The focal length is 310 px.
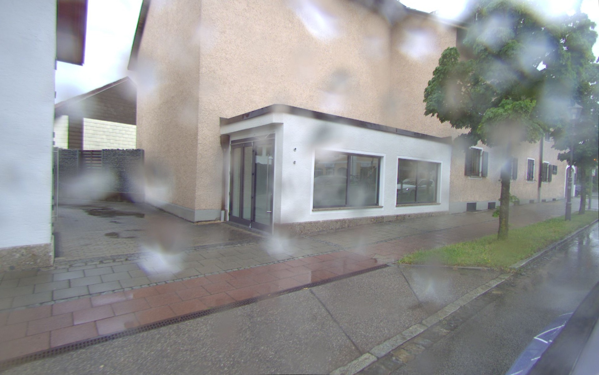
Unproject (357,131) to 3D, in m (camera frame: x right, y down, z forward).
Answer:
(1.83, -1.47, 9.06)

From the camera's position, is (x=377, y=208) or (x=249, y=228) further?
(x=377, y=208)

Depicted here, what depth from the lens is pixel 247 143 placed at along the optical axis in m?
8.88

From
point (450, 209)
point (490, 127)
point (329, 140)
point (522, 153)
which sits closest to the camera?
point (490, 127)

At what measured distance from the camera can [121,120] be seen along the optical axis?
107 ft

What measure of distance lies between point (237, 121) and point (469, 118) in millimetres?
6118

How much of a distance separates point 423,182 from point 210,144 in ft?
29.3

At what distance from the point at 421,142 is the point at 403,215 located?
8.71ft

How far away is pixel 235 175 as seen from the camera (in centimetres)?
1021

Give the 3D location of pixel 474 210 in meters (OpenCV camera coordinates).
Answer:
(7.84, 1.11, 13.57)

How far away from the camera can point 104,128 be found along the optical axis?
31499 mm

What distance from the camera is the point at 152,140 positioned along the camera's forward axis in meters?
13.8

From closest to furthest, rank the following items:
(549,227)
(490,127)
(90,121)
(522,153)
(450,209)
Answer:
(490,127) → (549,227) → (450,209) → (522,153) → (90,121)

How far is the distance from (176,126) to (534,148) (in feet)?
67.0

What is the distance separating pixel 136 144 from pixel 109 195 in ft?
9.49

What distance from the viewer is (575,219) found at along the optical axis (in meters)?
10.9

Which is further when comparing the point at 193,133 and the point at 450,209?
the point at 450,209

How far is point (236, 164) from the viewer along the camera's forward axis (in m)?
10.2

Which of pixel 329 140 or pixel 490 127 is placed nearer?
pixel 490 127

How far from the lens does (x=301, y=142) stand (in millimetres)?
7734

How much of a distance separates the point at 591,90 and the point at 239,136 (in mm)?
14732

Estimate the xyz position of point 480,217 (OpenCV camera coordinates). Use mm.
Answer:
(6930, 1215, 11570)

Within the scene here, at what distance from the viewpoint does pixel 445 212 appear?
1239 centimetres
